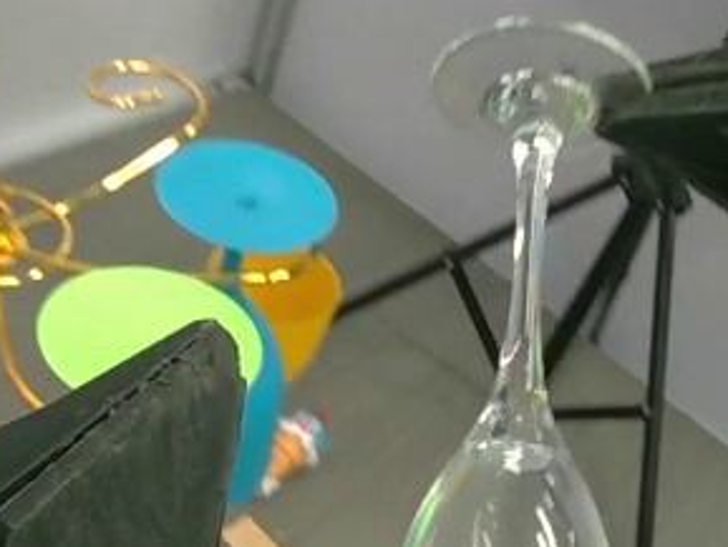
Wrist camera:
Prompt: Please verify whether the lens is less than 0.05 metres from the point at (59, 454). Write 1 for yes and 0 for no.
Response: 0

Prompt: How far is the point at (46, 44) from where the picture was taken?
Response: It's roughly 976 millimetres from the lens.

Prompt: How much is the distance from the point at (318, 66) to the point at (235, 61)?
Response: Around 95 millimetres.

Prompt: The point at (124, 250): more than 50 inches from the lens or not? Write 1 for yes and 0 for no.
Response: 0

